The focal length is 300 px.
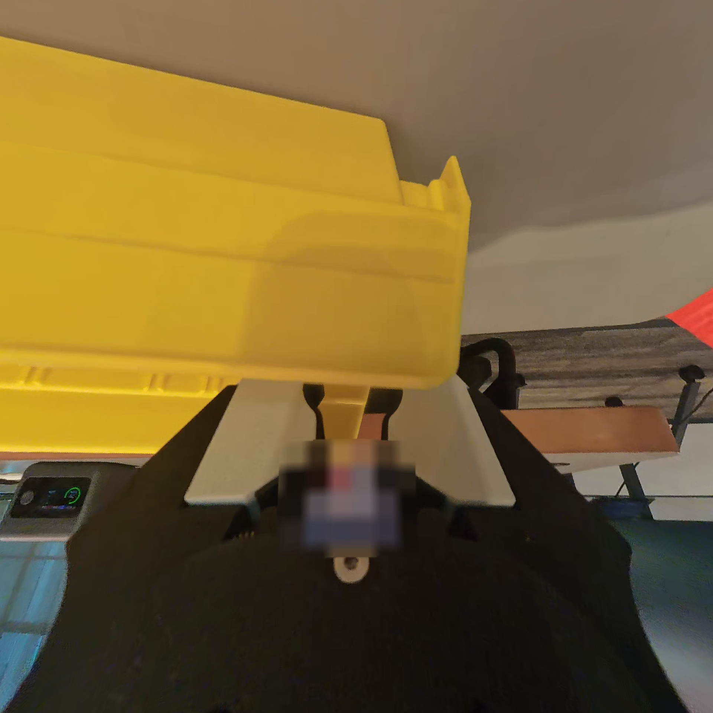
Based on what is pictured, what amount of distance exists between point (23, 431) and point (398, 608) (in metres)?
0.148

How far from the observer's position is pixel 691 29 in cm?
8.5

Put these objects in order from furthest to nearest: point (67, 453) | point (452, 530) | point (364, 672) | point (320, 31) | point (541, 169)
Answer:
point (67, 453)
point (541, 169)
point (320, 31)
point (452, 530)
point (364, 672)

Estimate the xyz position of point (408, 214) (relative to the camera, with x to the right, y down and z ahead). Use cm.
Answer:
(1.3, -3.4, 7.2)

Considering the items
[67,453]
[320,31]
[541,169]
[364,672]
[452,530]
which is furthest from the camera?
[67,453]

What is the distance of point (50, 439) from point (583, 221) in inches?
9.69

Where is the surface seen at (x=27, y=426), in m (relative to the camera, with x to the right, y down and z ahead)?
(-0.124, 0.026, 0.113)

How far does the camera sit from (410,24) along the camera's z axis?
0.275ft

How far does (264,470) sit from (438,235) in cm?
6.8

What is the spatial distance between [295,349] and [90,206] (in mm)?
51

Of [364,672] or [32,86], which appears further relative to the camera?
[32,86]

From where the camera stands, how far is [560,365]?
197.5 centimetres

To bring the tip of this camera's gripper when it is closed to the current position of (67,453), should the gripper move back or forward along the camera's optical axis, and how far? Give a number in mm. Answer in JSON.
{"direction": "forward", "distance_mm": 95}

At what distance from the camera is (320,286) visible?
6.2 cm

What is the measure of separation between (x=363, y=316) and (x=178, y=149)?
6.3 cm

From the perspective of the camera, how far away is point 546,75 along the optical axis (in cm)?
9.4

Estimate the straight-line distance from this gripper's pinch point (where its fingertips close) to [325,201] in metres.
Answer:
0.078

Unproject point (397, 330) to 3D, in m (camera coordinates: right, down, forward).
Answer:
(0.008, -0.005, 0.061)

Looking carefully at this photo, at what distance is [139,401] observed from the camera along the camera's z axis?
12.5 cm

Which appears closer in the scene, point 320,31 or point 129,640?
point 129,640

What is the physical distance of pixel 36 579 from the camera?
133.09 inches

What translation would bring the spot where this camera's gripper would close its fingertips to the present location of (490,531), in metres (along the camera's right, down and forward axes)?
(0.027, 0.043, -0.086)

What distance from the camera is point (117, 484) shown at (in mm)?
267

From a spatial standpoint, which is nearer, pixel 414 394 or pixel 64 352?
pixel 64 352

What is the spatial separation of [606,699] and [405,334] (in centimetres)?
5.7

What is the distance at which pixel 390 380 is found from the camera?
60 millimetres

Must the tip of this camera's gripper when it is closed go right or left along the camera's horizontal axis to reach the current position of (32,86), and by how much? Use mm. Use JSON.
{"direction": "left", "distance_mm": 80}
